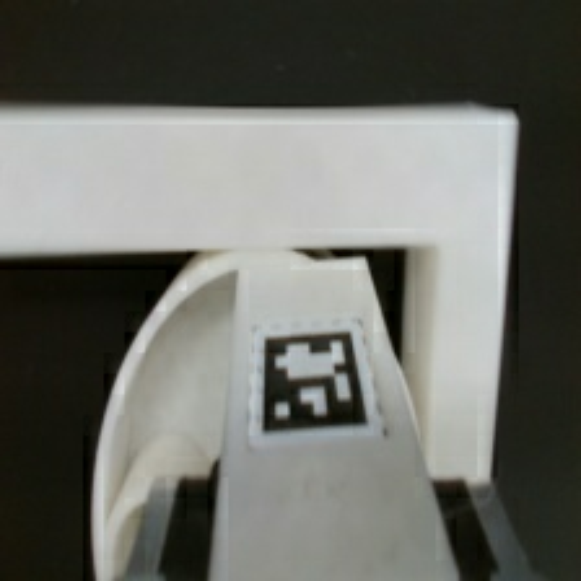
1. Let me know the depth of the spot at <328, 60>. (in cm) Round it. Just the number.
13
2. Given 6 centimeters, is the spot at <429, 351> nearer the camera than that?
no
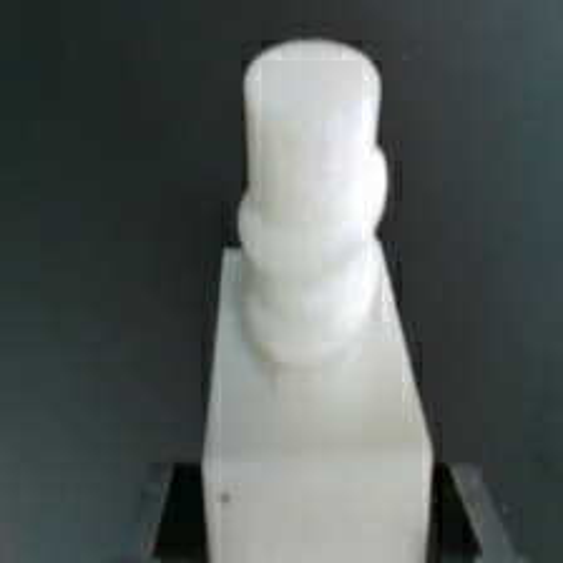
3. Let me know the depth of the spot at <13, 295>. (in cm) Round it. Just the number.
12
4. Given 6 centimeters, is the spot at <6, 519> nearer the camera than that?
no
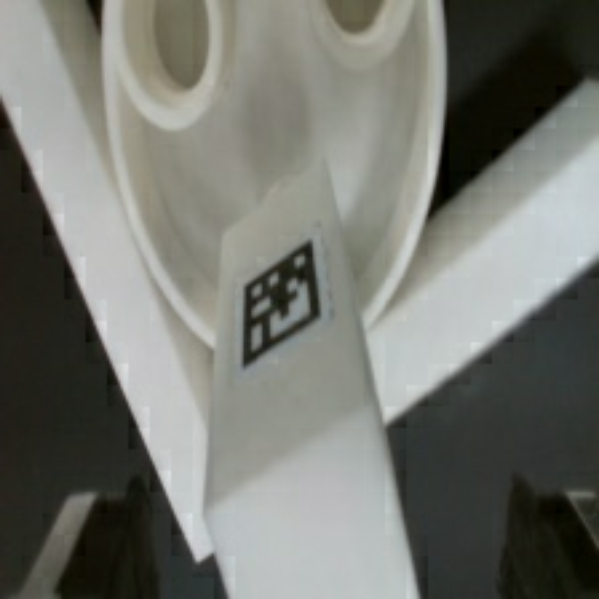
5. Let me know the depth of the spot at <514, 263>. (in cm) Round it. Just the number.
13
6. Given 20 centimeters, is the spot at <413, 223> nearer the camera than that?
yes
